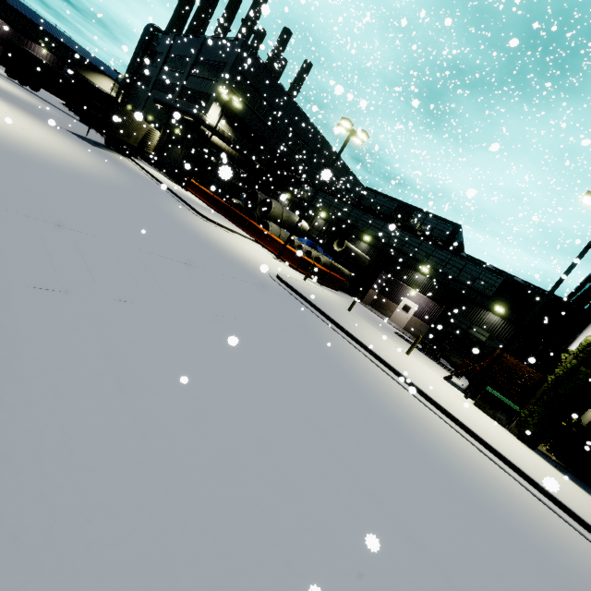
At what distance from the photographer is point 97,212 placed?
29.0 feet

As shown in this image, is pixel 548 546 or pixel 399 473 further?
pixel 548 546

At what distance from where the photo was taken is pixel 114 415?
3.15m

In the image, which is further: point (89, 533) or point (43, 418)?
point (43, 418)

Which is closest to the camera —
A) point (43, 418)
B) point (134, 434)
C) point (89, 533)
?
point (89, 533)

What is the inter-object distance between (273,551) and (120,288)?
4903 millimetres

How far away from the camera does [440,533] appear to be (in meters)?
4.39

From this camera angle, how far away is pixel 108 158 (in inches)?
818

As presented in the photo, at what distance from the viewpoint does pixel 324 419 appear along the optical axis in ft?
17.9

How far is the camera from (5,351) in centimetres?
311

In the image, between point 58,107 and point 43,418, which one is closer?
point 43,418

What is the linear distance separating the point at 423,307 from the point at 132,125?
30.0m

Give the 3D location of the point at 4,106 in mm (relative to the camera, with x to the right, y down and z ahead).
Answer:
(-15351, -9950, 15570)

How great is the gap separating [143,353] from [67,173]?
1072cm

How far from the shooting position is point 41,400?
2850 millimetres

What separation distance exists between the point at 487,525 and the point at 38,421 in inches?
276

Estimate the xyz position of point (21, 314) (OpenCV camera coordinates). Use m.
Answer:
(-3.40, 0.24, 3.67)

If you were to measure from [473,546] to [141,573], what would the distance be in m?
4.93

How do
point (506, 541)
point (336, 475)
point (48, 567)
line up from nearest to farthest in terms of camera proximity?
point (48, 567) → point (336, 475) → point (506, 541)

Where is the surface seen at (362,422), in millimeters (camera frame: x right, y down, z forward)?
(1405, 2664, 6199)

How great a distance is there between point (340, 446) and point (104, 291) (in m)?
4.88

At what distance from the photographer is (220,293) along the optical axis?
27.9 ft

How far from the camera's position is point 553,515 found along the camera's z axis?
7.50 metres
